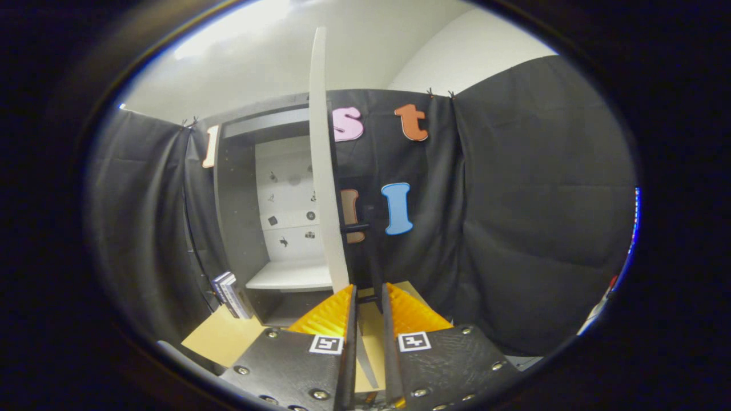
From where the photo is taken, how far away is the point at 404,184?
3.260 feet

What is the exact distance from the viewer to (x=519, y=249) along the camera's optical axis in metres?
0.69

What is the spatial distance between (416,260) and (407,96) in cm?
117.1

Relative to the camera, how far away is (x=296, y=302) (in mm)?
667

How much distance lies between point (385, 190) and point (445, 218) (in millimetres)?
428

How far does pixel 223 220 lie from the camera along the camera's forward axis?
0.42 metres

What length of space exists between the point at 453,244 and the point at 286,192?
40.24 inches

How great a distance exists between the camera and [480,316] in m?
0.93

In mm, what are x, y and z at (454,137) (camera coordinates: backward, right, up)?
(-991, 522, 538)

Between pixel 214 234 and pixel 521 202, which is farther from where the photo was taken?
pixel 214 234

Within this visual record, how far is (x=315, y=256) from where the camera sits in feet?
2.53

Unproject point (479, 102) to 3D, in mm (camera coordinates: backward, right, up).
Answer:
(-763, 636, 739)

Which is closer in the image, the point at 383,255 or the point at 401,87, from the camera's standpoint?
the point at 383,255

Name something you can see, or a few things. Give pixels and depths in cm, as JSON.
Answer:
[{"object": "cabinet", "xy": [237, 228], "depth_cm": 50.8}]

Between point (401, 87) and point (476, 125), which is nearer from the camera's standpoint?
point (476, 125)

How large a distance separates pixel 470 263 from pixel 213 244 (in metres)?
1.59

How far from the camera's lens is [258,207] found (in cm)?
71.0

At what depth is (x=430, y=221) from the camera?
1043mm
